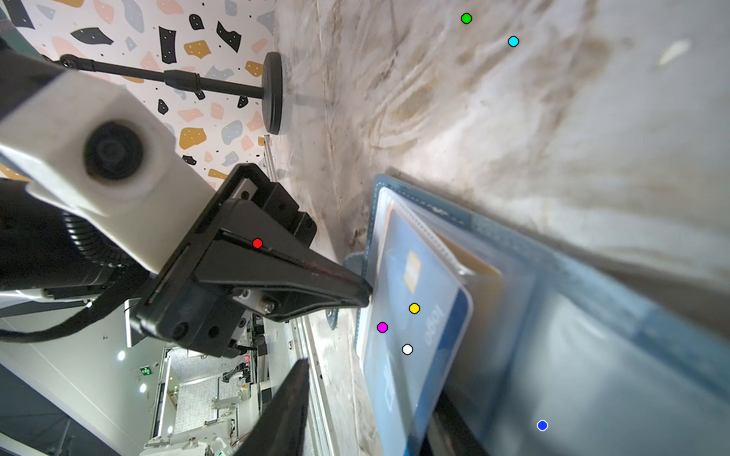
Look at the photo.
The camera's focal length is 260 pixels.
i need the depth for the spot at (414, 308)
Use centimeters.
8.3
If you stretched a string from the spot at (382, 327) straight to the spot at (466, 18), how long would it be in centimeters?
10.5
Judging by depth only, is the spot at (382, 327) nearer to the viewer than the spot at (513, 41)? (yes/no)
No.
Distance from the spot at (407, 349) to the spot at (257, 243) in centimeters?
8.1
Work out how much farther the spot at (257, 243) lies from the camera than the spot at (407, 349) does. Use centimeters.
3.9
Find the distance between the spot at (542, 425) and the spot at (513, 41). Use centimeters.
8.9
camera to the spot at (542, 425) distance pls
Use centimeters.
6.0
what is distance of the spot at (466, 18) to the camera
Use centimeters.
7.9
